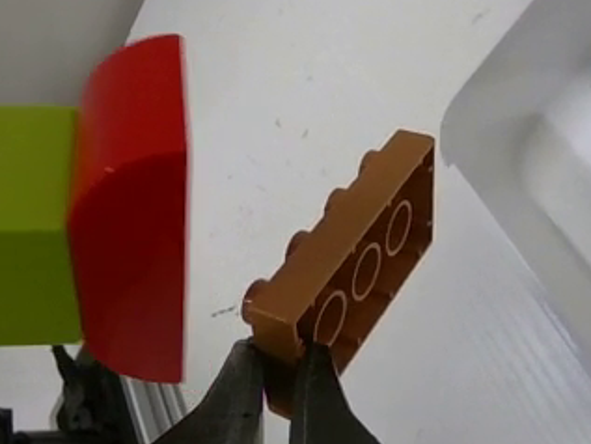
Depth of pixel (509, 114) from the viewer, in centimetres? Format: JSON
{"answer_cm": 25.5}

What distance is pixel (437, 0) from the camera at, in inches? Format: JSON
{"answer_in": 12.4}

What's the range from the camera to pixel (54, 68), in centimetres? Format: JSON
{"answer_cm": 59.8}

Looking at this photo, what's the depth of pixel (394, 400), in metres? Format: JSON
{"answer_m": 0.300}

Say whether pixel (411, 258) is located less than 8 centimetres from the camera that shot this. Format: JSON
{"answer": false}

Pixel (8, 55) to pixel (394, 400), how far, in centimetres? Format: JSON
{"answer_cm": 43.2}

